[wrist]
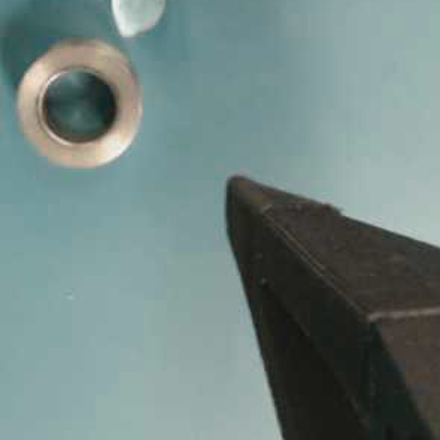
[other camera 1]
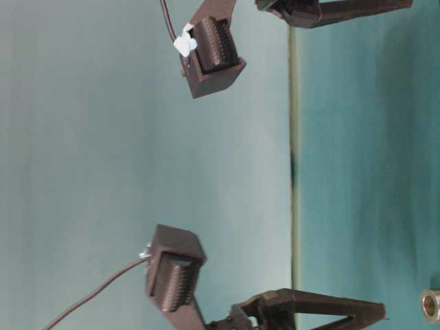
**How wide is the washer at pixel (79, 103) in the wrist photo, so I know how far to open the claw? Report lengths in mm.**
about 24 mm

